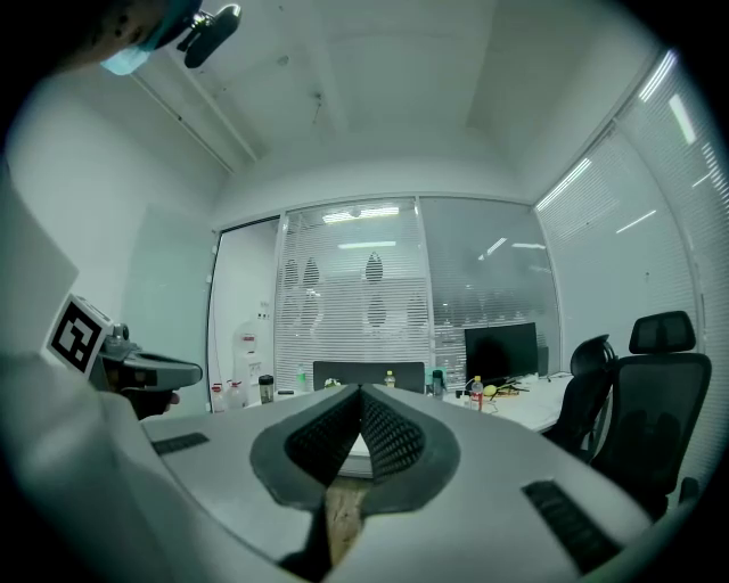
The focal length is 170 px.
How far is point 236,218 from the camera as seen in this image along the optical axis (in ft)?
5.140

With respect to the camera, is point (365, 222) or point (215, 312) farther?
point (215, 312)

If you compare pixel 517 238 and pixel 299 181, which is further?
pixel 299 181

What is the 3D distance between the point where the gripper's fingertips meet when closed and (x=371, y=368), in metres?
1.111

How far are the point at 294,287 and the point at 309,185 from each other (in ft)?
3.457

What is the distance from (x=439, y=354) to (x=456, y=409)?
1214mm

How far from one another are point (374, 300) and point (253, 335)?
4.391 ft

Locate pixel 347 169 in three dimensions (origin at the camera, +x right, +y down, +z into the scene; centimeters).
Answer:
(-15.7, -128.4, 148.7)

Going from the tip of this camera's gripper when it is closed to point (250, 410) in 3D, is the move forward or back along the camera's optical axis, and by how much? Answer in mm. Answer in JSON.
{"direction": "back", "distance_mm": 42}

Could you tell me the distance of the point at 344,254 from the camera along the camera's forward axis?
1377mm

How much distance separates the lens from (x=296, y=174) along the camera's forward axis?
1561 mm

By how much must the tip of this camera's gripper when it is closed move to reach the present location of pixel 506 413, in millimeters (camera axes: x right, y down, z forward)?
(744, 551, 526)

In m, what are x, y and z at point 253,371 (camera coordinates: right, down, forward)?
(-1.200, 0.813, 1.604)

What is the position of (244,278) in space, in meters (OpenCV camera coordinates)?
(-1.263, -0.200, 1.606)

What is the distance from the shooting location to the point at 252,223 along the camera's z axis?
1573 mm

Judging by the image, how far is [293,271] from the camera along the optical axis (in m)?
1.413

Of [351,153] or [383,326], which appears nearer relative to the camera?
[383,326]

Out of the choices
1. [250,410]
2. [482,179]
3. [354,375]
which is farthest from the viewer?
[482,179]

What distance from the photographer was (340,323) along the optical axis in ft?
4.225

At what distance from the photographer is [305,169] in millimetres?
1560

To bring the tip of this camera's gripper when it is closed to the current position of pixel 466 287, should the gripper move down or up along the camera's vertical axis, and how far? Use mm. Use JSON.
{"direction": "up", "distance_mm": 126}

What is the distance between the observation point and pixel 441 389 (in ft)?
3.157

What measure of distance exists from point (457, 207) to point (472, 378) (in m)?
1.358

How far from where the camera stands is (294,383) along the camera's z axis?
123.7 centimetres

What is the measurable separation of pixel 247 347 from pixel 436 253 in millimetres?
2079

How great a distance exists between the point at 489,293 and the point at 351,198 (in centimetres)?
138.9

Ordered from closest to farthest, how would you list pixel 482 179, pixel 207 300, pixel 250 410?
pixel 250 410
pixel 482 179
pixel 207 300
